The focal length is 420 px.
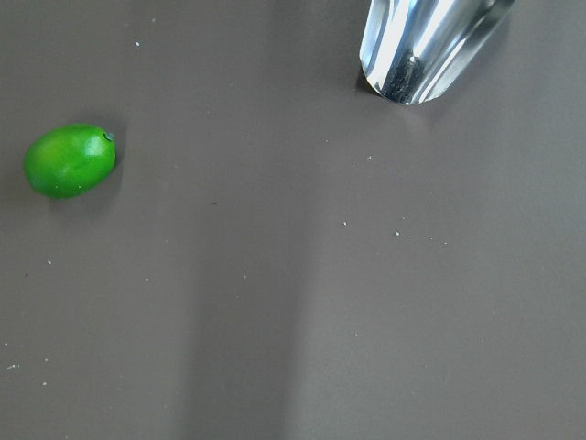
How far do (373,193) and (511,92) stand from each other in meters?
0.13

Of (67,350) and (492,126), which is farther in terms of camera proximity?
(67,350)

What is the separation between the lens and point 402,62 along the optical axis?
0.31m

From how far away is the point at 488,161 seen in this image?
1.044 feet

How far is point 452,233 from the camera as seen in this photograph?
323 mm

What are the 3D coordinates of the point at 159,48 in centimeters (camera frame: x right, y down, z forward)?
(-11.0, -14.0, 34.8)

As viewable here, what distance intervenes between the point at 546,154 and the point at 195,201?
27.2 cm

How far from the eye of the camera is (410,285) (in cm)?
32.8

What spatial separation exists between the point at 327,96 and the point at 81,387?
32.1cm

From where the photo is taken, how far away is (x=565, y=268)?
0.31 m

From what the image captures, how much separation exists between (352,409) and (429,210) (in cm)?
16.8

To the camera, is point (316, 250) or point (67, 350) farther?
point (67, 350)

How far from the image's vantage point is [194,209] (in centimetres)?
34.8

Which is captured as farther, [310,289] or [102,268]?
[102,268]

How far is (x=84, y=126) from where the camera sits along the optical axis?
32.7cm

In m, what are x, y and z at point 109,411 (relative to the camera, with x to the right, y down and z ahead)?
(-0.158, 0.165, 0.362)

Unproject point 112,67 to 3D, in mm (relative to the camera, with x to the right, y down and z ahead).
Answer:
(-152, -126, 354)

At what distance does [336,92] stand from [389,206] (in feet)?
0.32

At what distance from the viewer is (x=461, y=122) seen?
1.050 feet

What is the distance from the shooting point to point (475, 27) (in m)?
0.29

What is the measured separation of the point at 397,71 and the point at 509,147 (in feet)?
0.33
